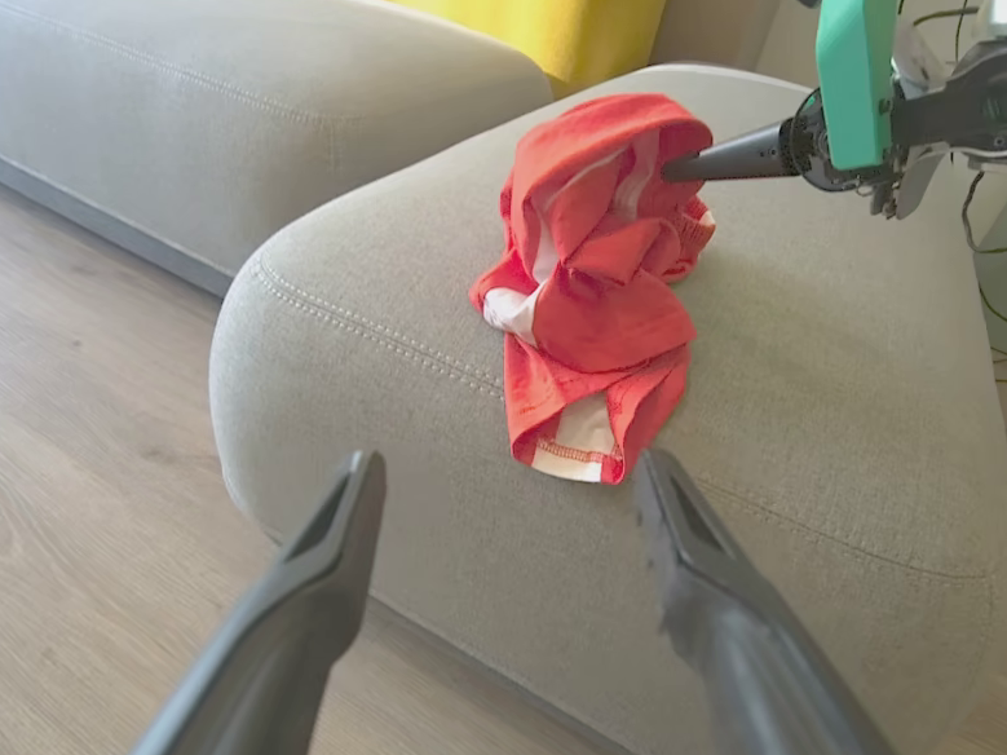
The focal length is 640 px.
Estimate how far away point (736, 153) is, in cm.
34.8
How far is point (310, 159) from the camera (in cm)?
66.0
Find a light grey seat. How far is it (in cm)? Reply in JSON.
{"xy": [833, 433], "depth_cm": 35.2}
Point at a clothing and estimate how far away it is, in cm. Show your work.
Position in the image: (609, 229)
Edge pixels: (554, 474), (620, 95)
Size in pixels = √((620 − 554)² + (474 − 95)²) = 385 px
True size ≈ 21.3 cm
Depth = focal length × true size / size in pixels = 640 × 21.3 / 385 = 35.4 cm
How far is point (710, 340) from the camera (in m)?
0.390
